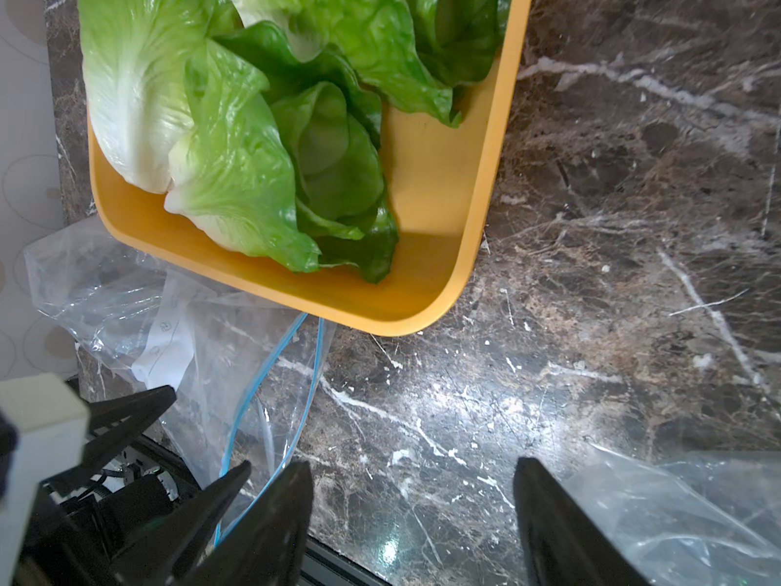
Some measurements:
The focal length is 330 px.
**Question:** Someone who gets it right says the leaf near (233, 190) is on which side of the gripper in the camera view, left or right?
[A] left
[B] right
**Answer:** [A] left

**Question:** Seen from the camera, to align the gripper with the leaf, should I move the leaf left or right?
[A] left
[B] right
**Answer:** [B] right

